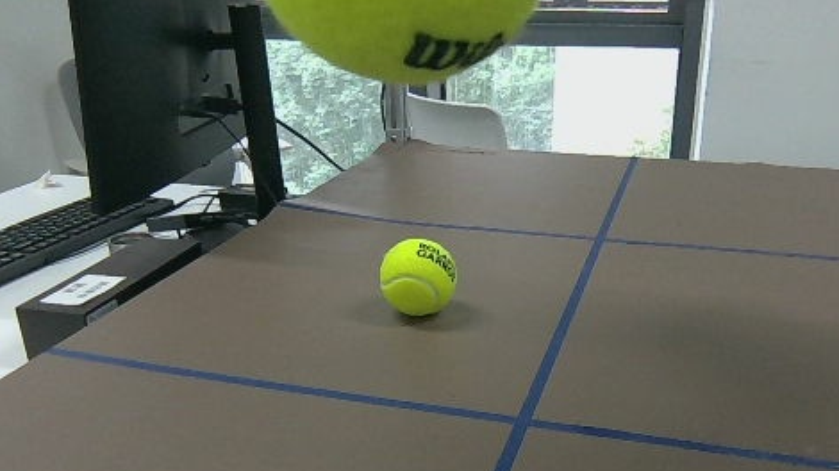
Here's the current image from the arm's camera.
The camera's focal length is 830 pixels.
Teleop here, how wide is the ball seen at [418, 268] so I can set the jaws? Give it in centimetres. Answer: 6.5 centimetres
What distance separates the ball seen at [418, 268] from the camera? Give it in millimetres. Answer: 711 millimetres
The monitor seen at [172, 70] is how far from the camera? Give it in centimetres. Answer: 99.6 centimetres
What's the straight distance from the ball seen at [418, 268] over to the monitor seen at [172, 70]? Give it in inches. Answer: 19.6 inches
